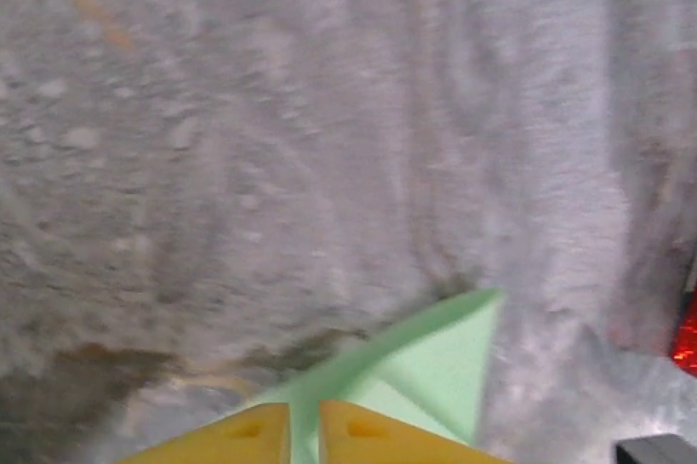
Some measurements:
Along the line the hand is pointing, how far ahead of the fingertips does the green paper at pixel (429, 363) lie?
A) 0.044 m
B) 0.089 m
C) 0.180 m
A
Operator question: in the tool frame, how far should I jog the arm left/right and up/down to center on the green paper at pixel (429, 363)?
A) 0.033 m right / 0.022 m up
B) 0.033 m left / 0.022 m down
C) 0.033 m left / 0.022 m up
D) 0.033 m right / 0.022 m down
D
